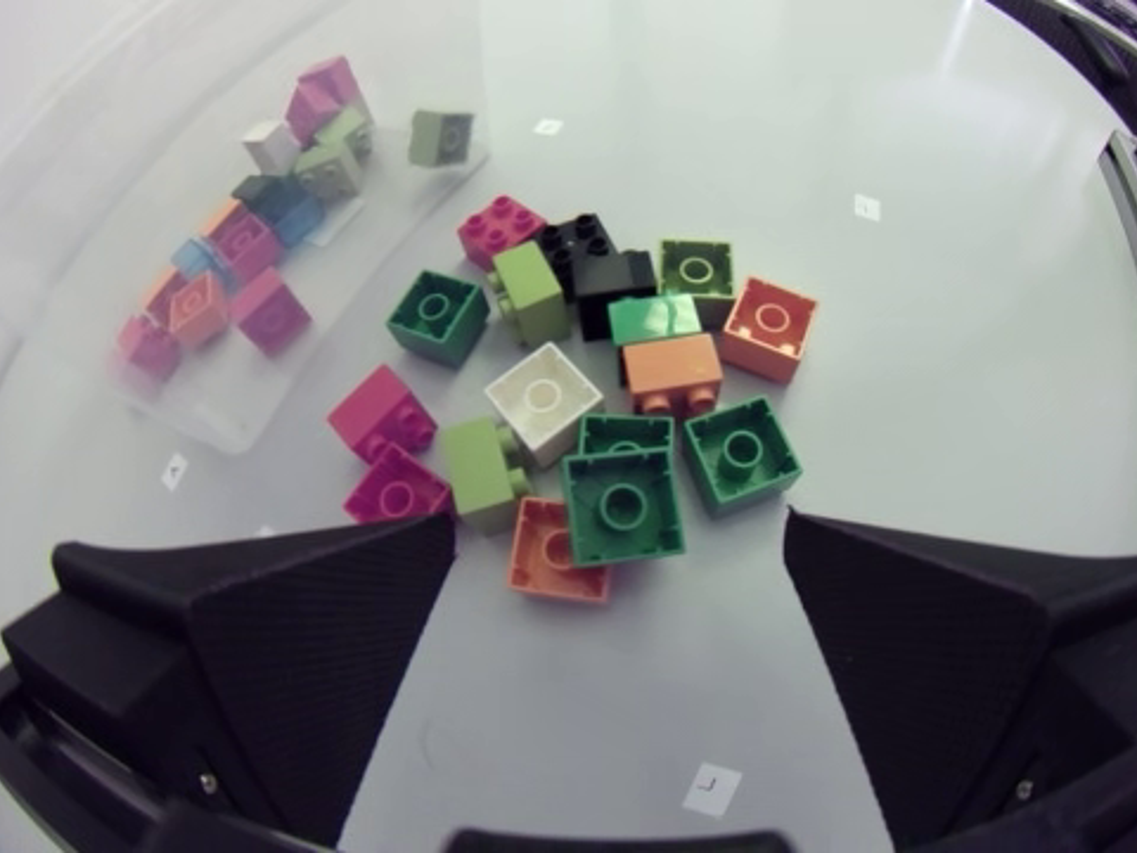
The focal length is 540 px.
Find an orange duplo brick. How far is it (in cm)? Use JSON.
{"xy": [763, 342], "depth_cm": 19.5}
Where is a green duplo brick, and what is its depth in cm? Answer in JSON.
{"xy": [437, 323], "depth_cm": 21.5}
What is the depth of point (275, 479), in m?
0.20
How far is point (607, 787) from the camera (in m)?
0.14
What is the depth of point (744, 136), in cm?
29.5
